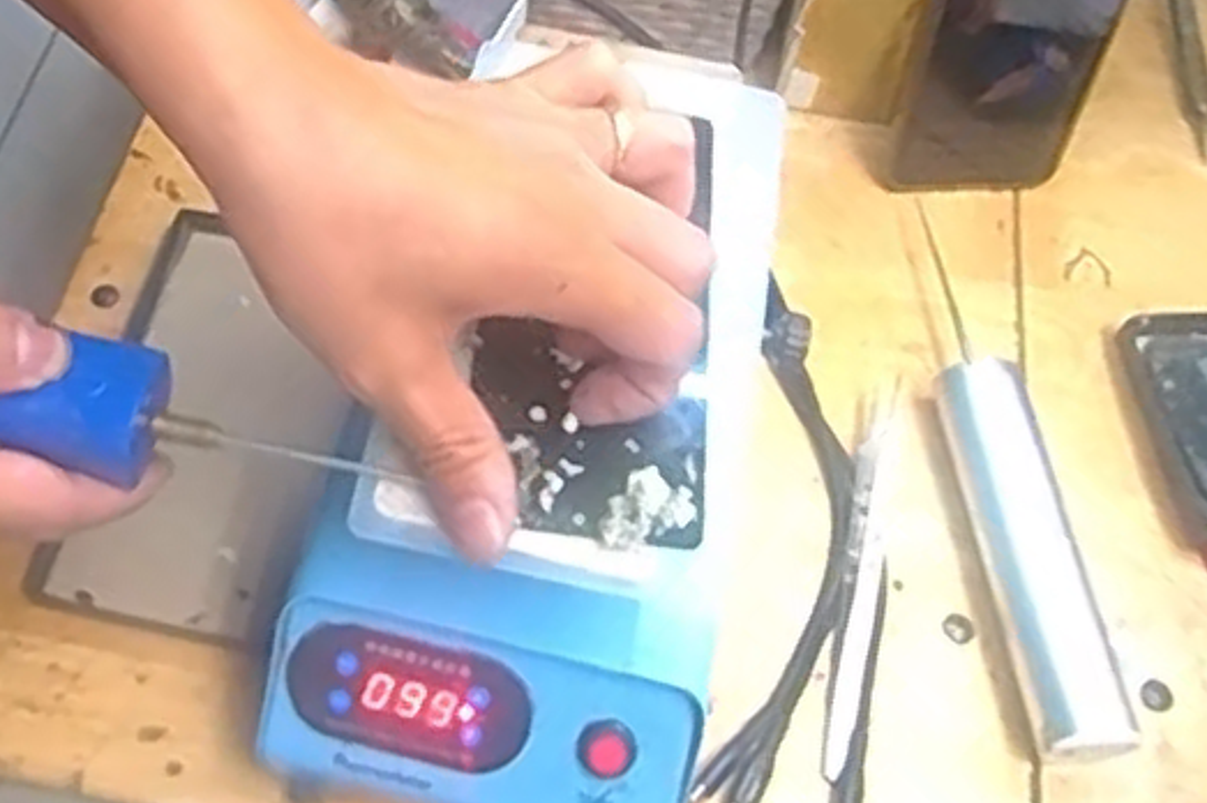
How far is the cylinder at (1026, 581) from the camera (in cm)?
48.8
